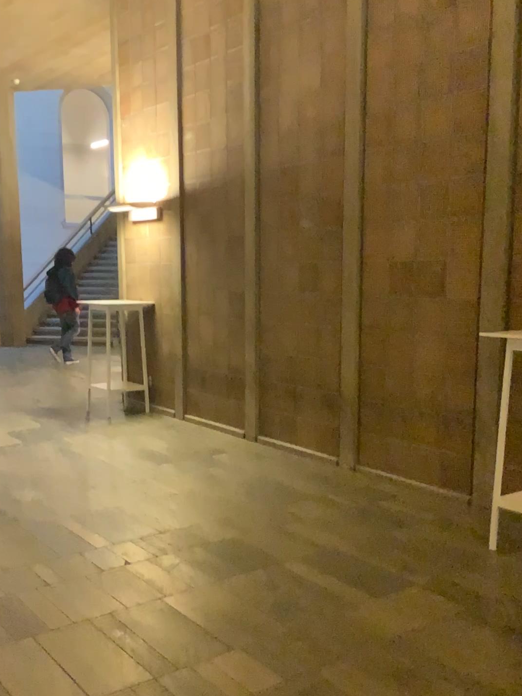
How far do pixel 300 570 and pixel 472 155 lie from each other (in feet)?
8.86

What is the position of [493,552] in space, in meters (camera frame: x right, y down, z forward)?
(1.23, 1.08, 4.08)

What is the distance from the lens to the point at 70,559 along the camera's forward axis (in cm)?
396

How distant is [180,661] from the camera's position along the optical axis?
2.95 metres

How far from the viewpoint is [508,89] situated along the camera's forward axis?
4552 millimetres

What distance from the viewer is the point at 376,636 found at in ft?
10.4

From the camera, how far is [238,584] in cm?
367

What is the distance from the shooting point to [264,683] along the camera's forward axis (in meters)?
2.80

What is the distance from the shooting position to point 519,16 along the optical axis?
14.7 feet

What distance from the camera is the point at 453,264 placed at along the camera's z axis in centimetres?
493

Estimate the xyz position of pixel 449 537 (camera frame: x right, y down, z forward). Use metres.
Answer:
(1.06, 1.07, 4.33)

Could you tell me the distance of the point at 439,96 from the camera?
16.3 feet

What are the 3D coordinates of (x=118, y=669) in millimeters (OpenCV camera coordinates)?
(-541, 1218, 2883)
